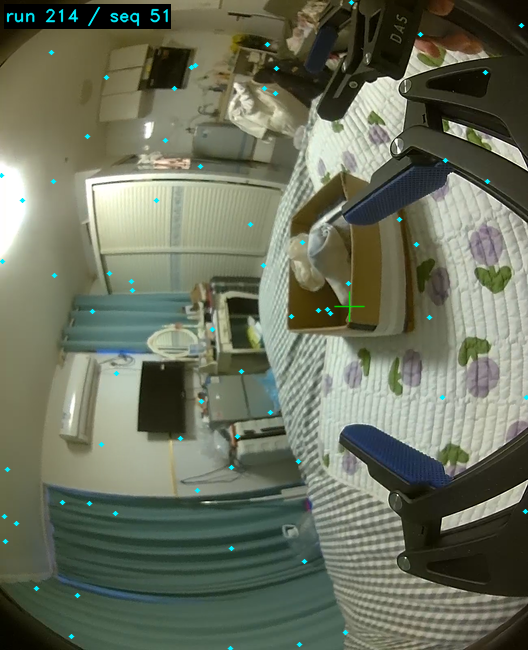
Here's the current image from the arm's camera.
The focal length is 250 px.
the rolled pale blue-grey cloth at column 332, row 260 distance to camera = 34.5 cm.
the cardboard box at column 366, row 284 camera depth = 27.0 cm.
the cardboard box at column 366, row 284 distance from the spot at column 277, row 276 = 47.8 cm.
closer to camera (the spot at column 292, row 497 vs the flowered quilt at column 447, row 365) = The flowered quilt at column 447, row 365.
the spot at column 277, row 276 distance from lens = 72.8 cm.
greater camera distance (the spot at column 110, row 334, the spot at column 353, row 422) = The spot at column 110, row 334.
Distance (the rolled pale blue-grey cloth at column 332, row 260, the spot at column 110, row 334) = 274.4 cm.
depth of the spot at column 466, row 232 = 20.9 cm.
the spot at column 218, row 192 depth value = 211.9 cm.
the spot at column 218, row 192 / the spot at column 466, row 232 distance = 237.0 cm.
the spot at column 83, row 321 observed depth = 233.5 cm.
